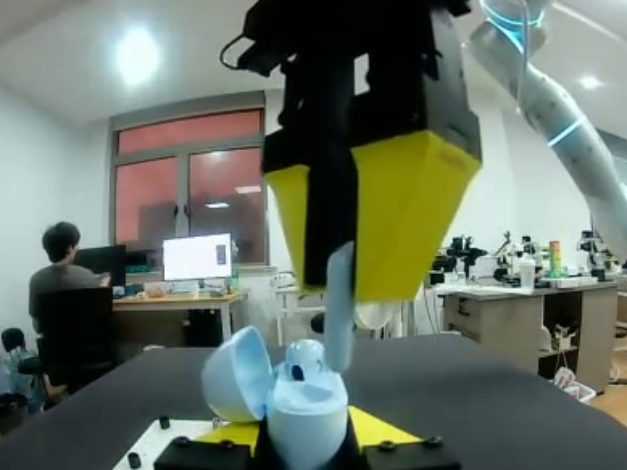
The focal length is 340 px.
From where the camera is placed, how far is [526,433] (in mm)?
234

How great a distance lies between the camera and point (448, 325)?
170.6 centimetres

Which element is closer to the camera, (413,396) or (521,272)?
(413,396)

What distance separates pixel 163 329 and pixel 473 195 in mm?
2782

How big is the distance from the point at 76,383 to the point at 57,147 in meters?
2.166

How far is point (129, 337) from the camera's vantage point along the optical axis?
2473mm

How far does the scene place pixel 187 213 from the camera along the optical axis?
2976mm

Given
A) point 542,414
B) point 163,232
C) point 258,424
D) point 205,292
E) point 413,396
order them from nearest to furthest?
point 258,424 → point 542,414 → point 413,396 → point 205,292 → point 163,232

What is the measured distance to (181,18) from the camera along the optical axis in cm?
177.7

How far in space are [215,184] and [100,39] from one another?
1.689 metres

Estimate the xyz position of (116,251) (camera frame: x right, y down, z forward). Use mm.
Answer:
(-1563, 91, 2384)

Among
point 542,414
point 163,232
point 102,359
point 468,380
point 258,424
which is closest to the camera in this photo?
point 258,424

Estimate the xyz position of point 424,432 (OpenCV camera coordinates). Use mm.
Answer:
(110, 187, 275)

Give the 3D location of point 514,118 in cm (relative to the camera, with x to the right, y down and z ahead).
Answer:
(194.4, -120.6, 275.8)

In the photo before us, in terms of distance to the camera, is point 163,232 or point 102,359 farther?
point 163,232

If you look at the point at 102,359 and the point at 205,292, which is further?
the point at 205,292

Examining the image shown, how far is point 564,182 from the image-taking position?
105.98 inches

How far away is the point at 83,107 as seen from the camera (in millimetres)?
2454

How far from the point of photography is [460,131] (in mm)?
67

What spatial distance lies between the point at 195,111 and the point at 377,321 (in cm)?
267.0

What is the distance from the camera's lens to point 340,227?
0.093 metres

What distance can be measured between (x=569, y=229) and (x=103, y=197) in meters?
4.598

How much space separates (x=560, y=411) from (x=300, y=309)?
216.2 cm
